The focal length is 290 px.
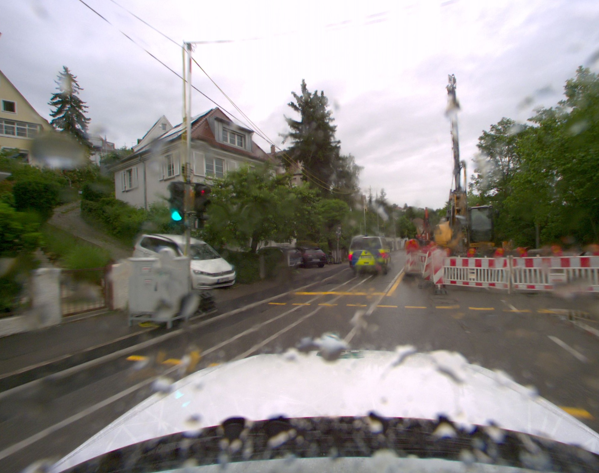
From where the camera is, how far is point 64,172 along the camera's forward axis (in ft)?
128

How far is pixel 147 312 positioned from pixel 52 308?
5.93 ft

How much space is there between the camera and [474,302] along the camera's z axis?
669 cm

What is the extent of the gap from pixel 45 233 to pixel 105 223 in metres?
14.6

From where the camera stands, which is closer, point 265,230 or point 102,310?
point 102,310

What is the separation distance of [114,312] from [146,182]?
17.8 metres

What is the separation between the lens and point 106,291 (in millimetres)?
9002

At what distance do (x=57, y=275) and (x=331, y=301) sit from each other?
5.86 metres

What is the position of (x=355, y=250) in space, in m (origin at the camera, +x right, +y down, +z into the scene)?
(2.81, 0.70, 13.80)

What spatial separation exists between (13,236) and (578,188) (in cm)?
2060

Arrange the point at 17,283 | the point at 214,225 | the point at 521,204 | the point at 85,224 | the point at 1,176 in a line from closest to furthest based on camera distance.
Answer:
the point at 17,283
the point at 214,225
the point at 1,176
the point at 85,224
the point at 521,204

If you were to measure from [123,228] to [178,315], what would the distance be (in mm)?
14008

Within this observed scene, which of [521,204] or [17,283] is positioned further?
[521,204]

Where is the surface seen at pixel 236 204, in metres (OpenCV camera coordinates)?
(-2.33, -1.22, 11.58)

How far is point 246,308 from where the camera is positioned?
754 cm

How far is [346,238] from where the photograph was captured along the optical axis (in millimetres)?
26291

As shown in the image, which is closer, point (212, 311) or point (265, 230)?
point (212, 311)

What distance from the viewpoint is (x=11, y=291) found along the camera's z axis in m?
6.24

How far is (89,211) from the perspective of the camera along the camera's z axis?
21288 mm

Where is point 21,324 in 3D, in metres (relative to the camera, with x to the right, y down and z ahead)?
(-4.86, 1.56, 5.81)

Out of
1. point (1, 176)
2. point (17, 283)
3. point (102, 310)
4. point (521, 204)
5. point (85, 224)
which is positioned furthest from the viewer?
point (521, 204)

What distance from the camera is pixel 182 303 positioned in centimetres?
617

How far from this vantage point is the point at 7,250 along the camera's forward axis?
654 cm
